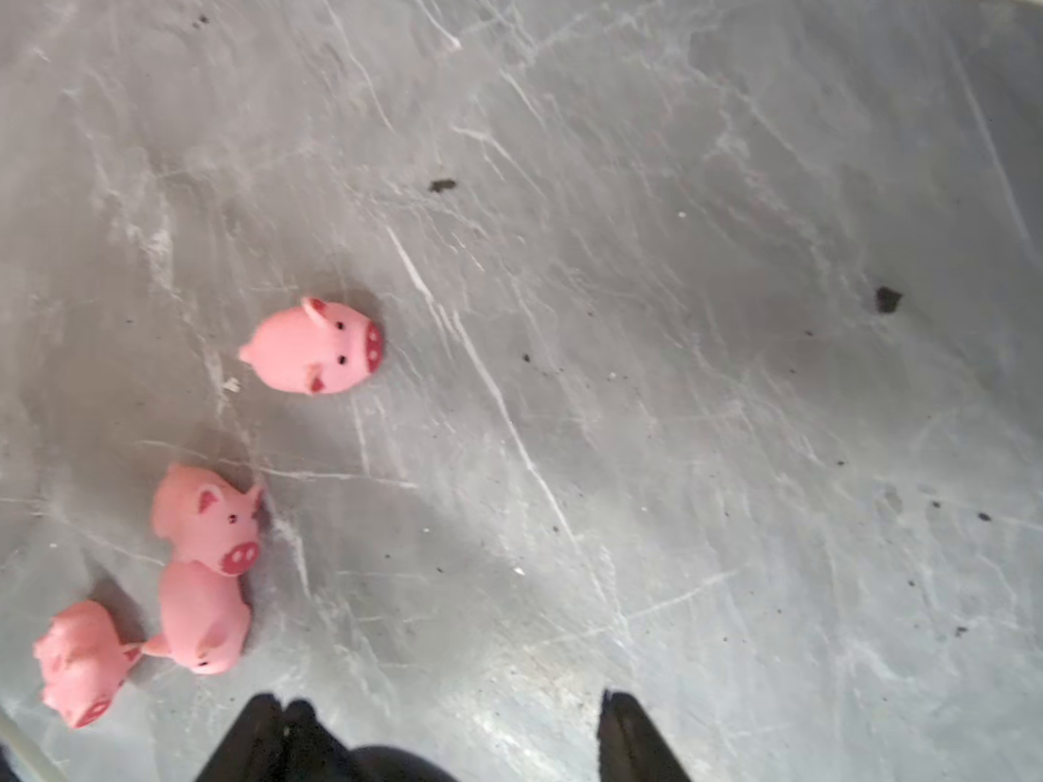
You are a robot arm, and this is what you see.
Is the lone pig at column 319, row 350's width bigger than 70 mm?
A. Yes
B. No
B. No
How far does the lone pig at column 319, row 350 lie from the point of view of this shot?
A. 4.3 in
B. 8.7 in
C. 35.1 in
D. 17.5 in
B. 8.7 in
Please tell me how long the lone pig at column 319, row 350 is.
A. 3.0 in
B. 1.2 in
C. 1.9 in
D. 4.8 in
C. 1.9 in
